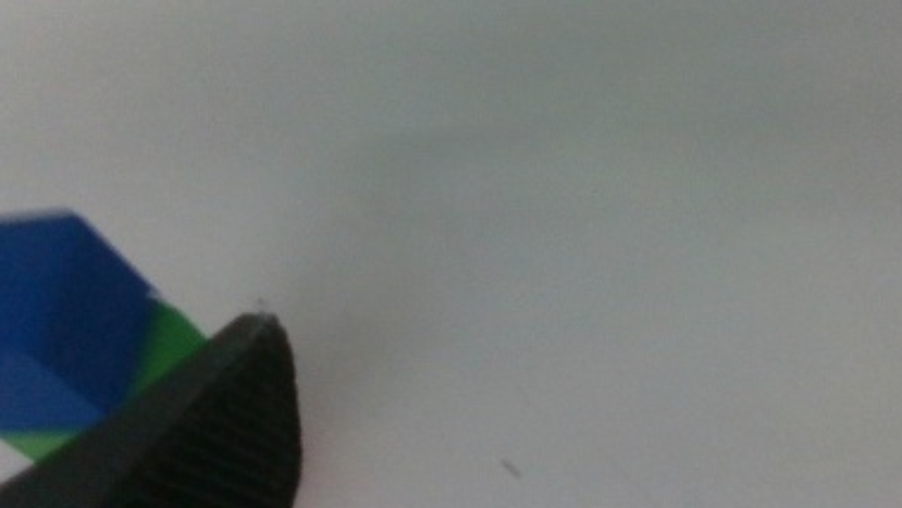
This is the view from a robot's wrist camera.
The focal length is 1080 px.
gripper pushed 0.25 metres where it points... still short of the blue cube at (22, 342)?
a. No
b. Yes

a. No

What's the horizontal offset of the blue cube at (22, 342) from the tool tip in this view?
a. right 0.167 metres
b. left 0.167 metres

b. left 0.167 metres

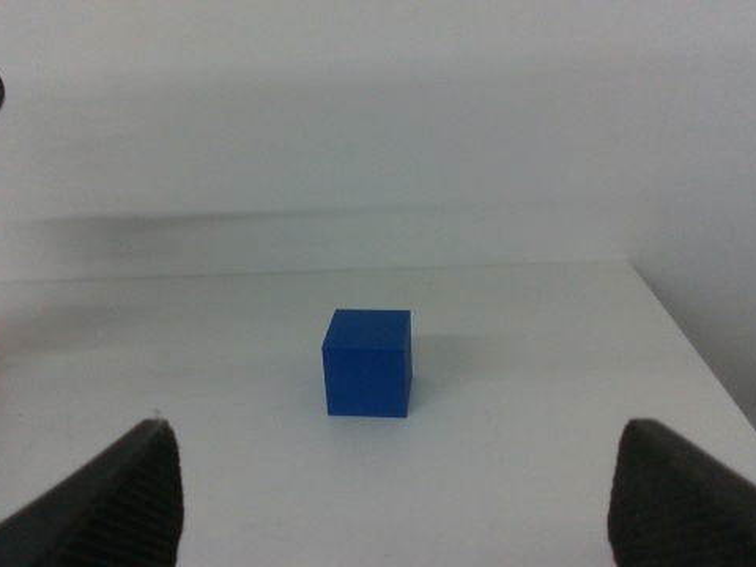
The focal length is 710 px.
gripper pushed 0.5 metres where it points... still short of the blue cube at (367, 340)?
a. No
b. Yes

a. No

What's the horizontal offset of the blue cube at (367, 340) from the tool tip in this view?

Left 0.003 metres.

